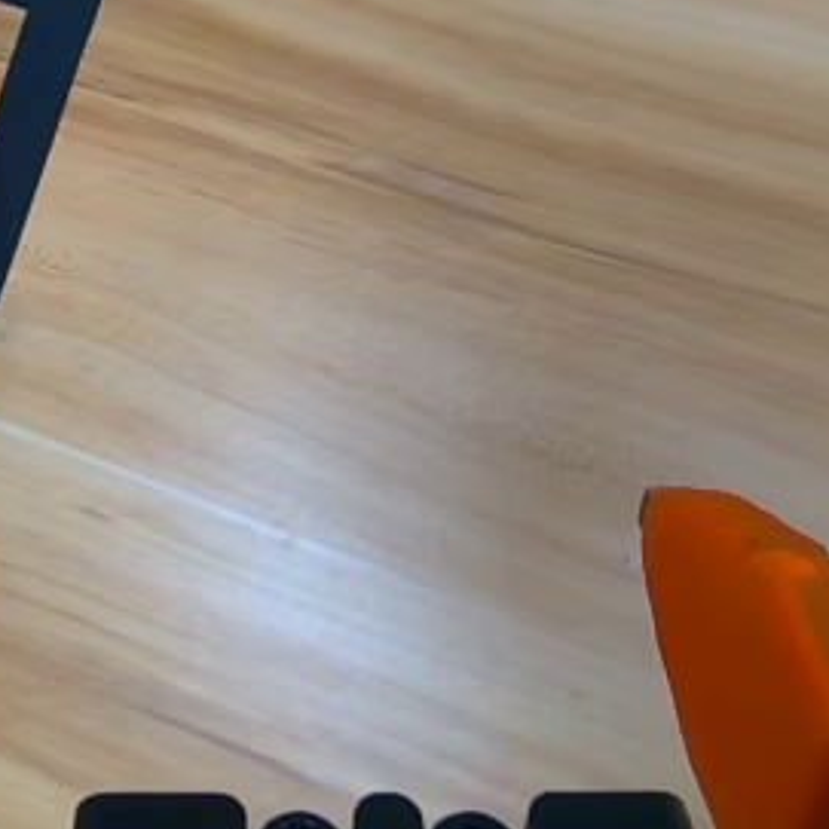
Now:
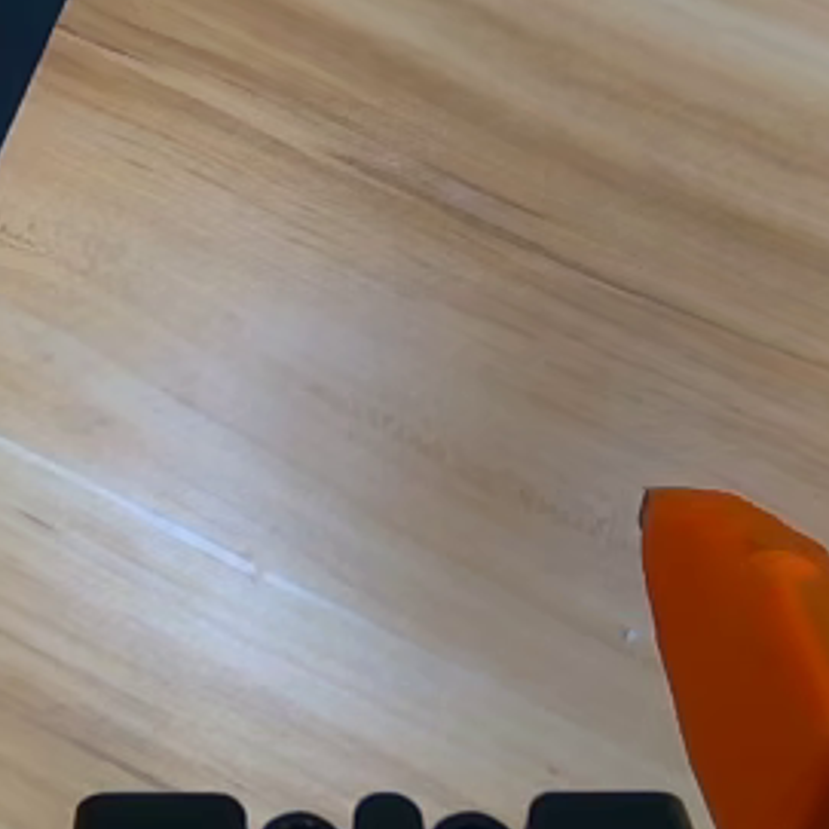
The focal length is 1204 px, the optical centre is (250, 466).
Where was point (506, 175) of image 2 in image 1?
[472, 163]
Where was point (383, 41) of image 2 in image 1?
[353, 61]
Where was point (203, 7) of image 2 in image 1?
[196, 52]
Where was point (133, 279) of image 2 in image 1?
[157, 292]
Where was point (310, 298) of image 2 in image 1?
[312, 290]
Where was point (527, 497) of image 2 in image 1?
[524, 446]
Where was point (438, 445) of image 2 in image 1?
[439, 407]
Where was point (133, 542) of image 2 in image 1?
[178, 524]
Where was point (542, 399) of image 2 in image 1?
[527, 356]
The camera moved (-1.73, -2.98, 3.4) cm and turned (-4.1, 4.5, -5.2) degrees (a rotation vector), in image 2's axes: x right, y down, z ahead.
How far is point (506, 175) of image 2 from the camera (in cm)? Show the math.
Same point in image 1: (472, 163)
Lens distortion: small
Without the rotation = (472, 163) rotated by (4.1, -4.5, 5.2) degrees = (410, 91)
Parallax in x = 410 - 506 = -96 px
Pixels from centre = 410 - 250 = 160 px
Depth = (focal length * move right - pixels from centre * move ahead) / parallax = (1204 * (-1.73) - 160 * 3.4) / (-96) = (-2082.92 - 544) / (-96) = -2626.92 / (-96) = 27.4 cm
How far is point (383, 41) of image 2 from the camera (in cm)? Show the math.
Same point in image 1: (353, 61)
Lens distortion: small
Without the rotation = (353, 61) rotated by (4.1, -4.5, 5.2) degrees = (301, -28)
Parallax in x = 301 - 383 = -82 px
Pixels from centre = 301 - 250 = 51 px
Depth = (focal length * move right - pixels from centre * move ahead) / parallax = (1204 * (-1.73) - 51 * 3.4) / (-82) = (-2082.92 - 173.4) / (-82) = -2256.32 / (-82) = 27.5 cm
